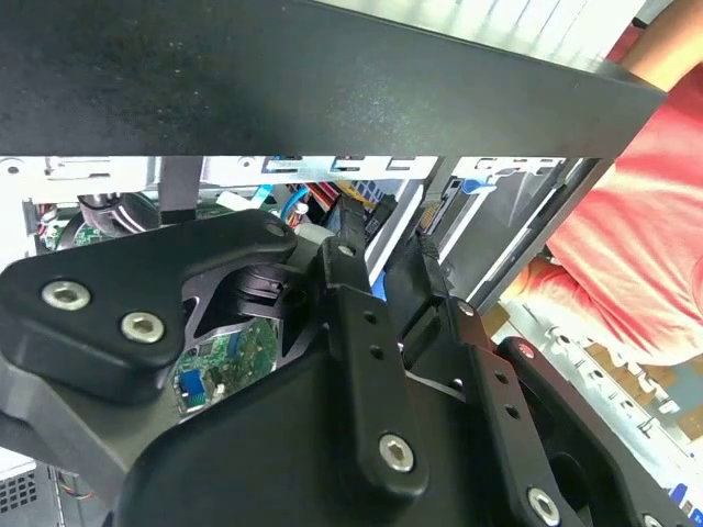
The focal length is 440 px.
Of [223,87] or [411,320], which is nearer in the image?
[223,87]

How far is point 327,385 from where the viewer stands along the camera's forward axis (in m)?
0.081

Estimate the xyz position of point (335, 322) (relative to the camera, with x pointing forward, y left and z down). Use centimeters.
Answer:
(9.2, 0.3, 1.3)

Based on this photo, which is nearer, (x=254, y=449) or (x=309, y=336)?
(x=254, y=449)

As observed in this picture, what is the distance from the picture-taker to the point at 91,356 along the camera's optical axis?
0.063 meters

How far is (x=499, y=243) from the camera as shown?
0.266 m

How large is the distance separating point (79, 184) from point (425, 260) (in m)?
0.101

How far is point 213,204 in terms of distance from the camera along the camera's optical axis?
12.58 inches

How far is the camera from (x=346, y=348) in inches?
3.27

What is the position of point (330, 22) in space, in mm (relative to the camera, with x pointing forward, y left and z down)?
(91, 4, -50)

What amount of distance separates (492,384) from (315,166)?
2.93 inches

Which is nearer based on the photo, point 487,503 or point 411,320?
point 487,503

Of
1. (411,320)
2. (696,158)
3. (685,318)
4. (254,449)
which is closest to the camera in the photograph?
(254,449)

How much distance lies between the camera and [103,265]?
0.077m

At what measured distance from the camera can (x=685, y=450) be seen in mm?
2298

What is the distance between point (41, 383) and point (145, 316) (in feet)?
0.056

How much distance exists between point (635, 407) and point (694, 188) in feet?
6.866

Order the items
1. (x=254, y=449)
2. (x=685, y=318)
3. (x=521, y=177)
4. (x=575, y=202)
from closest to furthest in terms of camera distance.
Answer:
1. (x=254, y=449)
2. (x=575, y=202)
3. (x=521, y=177)
4. (x=685, y=318)

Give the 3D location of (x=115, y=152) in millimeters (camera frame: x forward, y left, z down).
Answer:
(86, 47, -22)

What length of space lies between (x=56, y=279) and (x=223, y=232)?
0.123 feet

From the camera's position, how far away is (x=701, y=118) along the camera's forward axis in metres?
0.607

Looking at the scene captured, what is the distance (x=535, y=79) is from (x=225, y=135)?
10.5cm

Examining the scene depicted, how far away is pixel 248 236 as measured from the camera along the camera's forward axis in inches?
4.11
